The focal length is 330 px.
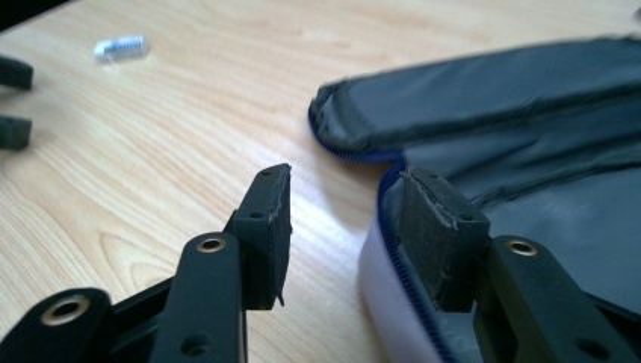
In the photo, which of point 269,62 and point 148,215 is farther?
point 269,62

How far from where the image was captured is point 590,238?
15.1cm

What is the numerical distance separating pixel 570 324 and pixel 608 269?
0.12 m

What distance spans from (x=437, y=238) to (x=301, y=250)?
0.09 metres

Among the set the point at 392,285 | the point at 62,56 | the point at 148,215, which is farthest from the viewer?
the point at 62,56

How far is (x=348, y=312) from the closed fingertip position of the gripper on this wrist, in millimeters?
60

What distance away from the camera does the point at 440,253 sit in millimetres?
78

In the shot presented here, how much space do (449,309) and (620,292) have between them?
0.10 m

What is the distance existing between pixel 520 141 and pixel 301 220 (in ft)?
0.41

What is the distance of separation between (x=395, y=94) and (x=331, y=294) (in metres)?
0.12

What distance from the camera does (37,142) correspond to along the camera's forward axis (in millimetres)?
228

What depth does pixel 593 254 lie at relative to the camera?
0.14 metres

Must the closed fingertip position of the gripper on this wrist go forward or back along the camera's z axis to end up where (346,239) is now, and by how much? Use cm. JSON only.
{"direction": "forward", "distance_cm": 5.3}

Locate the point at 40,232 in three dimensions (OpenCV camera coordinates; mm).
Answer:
(-157, 29, 183)

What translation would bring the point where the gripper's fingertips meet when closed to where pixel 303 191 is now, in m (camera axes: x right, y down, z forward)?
(-0.018, -0.001, 0.073)

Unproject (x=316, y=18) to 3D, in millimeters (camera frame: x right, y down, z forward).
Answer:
(-3, -149, 301)

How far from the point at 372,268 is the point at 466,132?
3.55 inches

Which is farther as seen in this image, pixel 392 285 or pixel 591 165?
pixel 591 165

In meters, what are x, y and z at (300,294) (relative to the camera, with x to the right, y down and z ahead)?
(-0.009, 0.052, 0.151)

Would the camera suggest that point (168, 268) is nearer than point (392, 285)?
No

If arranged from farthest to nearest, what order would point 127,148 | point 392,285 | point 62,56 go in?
point 62,56
point 127,148
point 392,285

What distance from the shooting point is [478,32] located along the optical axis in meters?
0.27

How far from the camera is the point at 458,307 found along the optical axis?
8.0cm

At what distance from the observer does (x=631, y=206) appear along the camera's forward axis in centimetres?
16.2

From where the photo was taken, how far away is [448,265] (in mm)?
76

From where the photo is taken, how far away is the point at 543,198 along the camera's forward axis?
6.66 inches

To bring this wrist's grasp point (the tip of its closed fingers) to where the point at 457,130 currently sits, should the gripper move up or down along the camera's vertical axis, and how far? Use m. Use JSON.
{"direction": "up", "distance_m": 0.033}
